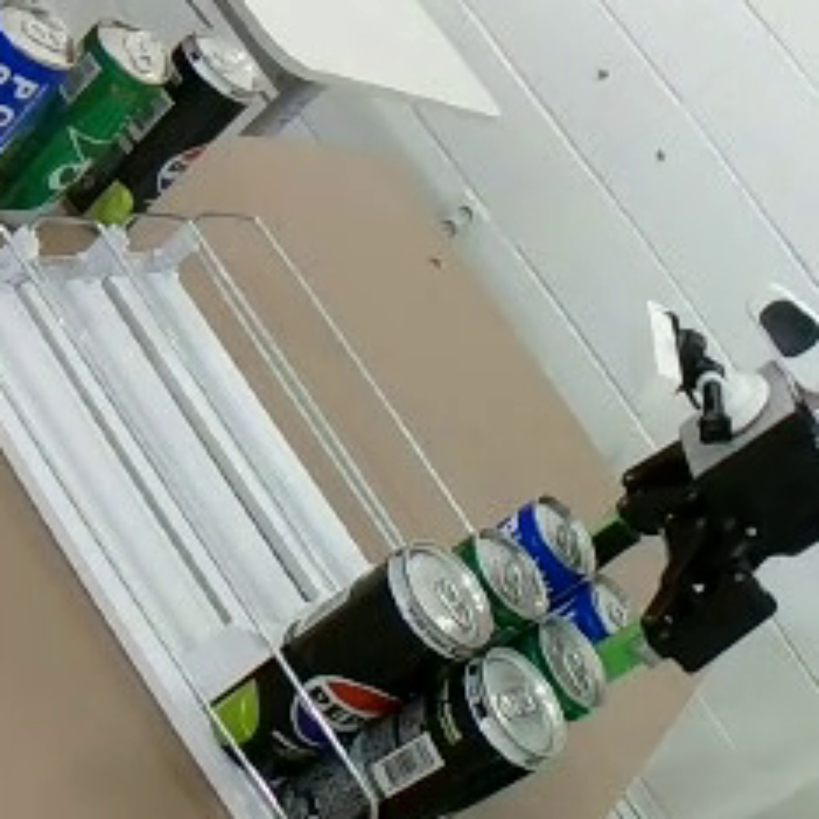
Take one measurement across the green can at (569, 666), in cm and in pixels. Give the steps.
Actual span ≈ 4.9 cm
Opposite edges: (539, 623), (598, 706)
Apparent span = √((598 − 539)² + (706 − 623)²) = 102 px
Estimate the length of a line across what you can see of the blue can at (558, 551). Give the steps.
Actual span ≈ 5.0 cm
Opposite edges: (523, 507), (582, 581)
Apparent span = √((582 − 523)² + (581 − 507)²) = 95 px
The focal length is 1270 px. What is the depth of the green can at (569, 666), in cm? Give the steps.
Depth = focal length × actual span / apparent span = 1270 × 4.9 / 102 = 61.0 cm
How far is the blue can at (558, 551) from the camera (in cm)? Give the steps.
Depth = focal length × actual span / apparent span = 1270 × 5.0 / 95 = 66.8 cm
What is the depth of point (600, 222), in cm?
215.5
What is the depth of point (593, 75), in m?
2.103
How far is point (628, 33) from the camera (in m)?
2.064
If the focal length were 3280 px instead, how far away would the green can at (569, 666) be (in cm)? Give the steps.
Depth = focal length × actual span / apparent span = 3280 × 4.9 / 102 = 157.6 cm
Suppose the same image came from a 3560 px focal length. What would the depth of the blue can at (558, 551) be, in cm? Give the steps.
Depth = focal length × actual span / apparent span = 3560 × 5.0 / 95 = 187.4 cm
